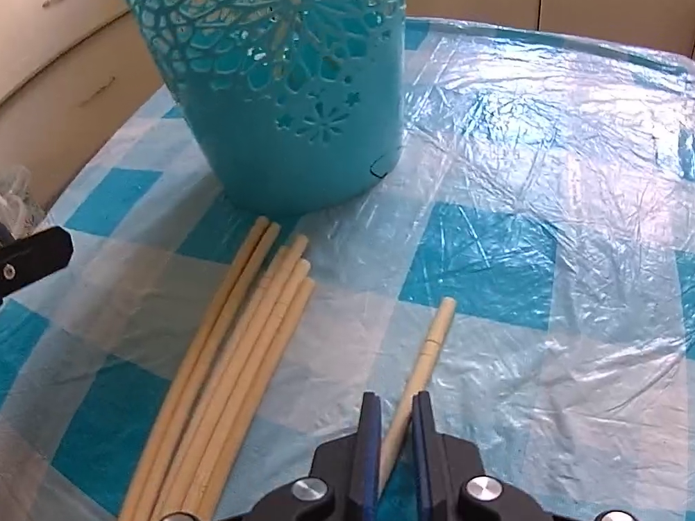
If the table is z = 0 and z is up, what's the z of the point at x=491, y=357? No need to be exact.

0 cm

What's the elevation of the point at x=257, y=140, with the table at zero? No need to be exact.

4 cm

